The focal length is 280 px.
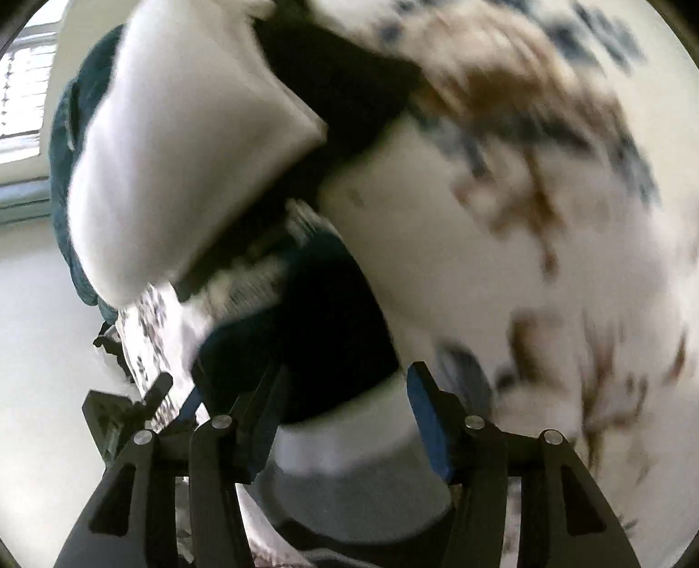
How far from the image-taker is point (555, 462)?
0.050m

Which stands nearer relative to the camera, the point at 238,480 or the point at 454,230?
the point at 238,480

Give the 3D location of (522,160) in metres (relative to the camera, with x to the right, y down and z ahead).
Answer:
(0.098, -0.071, 0.125)

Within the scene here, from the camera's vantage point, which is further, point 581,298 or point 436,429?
point 581,298

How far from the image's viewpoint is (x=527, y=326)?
13.5 cm

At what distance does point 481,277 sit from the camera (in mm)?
148

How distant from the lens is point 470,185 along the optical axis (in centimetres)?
14.5

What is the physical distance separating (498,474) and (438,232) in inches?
5.30

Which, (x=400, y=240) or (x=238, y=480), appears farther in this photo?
(x=400, y=240)

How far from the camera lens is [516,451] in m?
0.062

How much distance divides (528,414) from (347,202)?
0.186 m

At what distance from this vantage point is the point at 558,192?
0.116 metres

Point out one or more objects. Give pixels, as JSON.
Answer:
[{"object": "teal cloth", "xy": [63, 177]}, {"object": "sock", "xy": [313, 341]}]

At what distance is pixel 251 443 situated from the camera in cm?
6.9

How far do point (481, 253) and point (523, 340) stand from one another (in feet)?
0.186

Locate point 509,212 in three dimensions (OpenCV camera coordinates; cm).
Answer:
(8.9, -4.0, 13.5)

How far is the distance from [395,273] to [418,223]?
0.115 feet

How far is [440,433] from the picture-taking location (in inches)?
2.87
